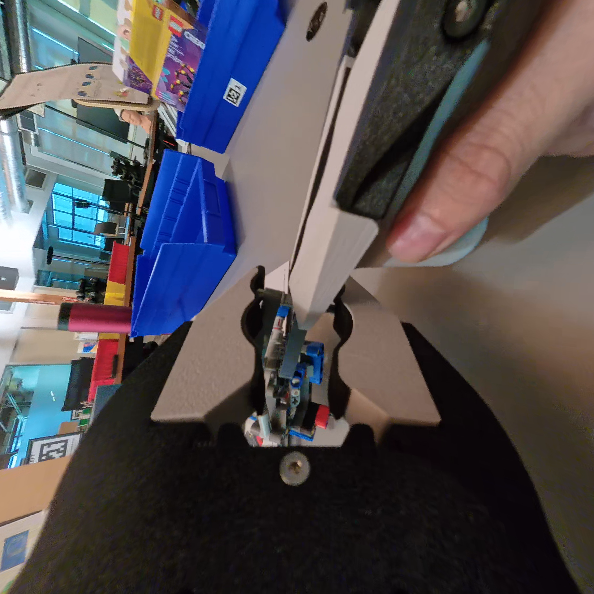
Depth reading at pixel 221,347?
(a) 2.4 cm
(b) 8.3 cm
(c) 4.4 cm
(b) 8.3 cm
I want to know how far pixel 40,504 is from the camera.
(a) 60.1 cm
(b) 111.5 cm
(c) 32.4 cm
(c) 32.4 cm
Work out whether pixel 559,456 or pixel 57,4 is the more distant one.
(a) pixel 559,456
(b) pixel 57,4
(b) pixel 57,4
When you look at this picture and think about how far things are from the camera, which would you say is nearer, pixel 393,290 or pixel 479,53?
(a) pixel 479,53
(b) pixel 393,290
(a) pixel 479,53
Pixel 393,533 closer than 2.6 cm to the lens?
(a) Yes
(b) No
(b) No
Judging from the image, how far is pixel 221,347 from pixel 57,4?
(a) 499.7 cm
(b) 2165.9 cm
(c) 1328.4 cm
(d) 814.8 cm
(d) 814.8 cm
